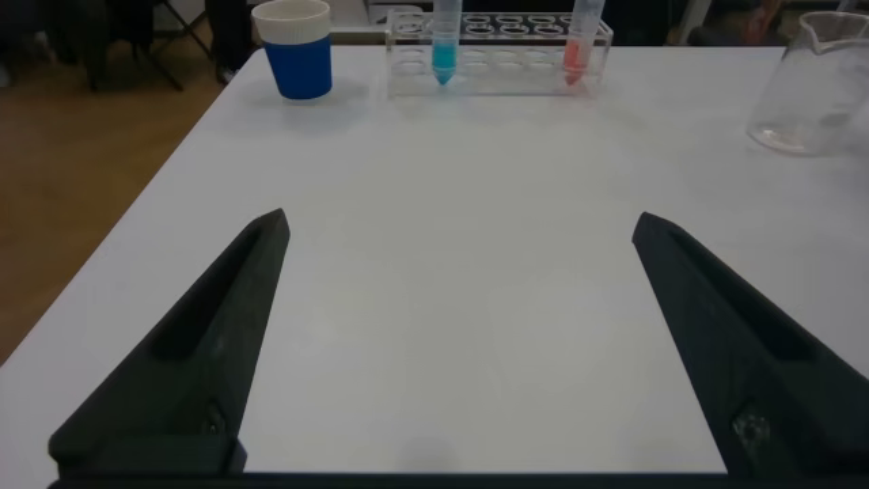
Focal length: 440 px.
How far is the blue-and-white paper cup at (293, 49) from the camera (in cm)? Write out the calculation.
Actual size ≈ 6.2 cm
Endpoints: (266, 50), (328, 49)
Size in the image = √((328 - 266)² + (50 - 49)²) = 62 px
Depth = focal length · actual size / size in the image = 440 · 6.2 / 62 = 44.0 cm
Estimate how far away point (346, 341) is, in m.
0.259
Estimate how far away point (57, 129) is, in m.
1.866
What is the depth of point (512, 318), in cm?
27.2
